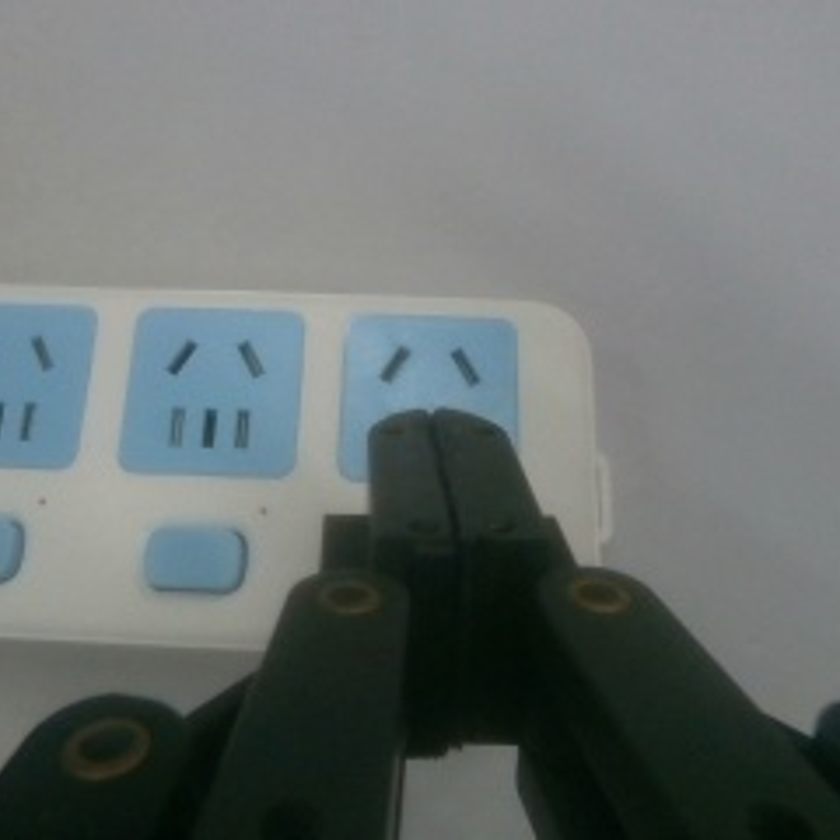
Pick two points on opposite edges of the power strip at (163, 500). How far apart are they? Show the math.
True span ≈ 6.9 cm
Edge pixels: (159, 643), (169, 293)
Span in pixels = √((169 − 159)² + (643 − 293)²) = 350 px
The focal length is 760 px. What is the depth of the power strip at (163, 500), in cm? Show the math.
Distance = focal length × true span / span in pixels = 760 × 6.9 / 350 = 15.0 cm
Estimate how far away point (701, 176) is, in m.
0.20
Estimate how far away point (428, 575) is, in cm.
7.8
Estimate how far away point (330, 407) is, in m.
0.15
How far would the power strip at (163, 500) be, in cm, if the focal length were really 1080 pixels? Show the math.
Distance = focal length × true span / span in pixels = 1080 × 6.9 / 350 = 21.3 cm
